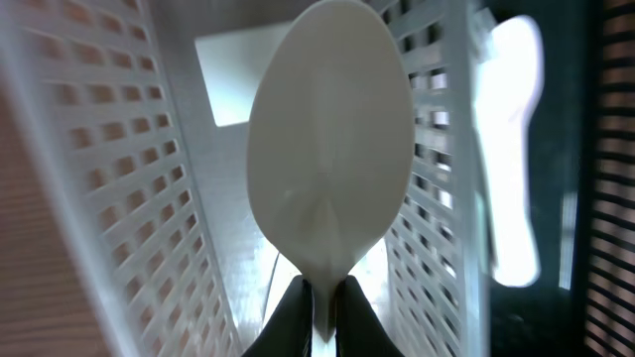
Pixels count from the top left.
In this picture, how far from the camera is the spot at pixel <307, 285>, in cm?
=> It's roughly 8.4cm from the lens.
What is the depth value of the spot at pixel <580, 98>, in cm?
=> It's 17.8cm away.
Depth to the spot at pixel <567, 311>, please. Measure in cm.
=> Around 22.2cm.
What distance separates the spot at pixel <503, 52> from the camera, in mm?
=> It's about 161mm away.
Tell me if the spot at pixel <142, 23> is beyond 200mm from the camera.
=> no
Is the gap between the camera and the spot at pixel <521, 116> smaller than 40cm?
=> yes
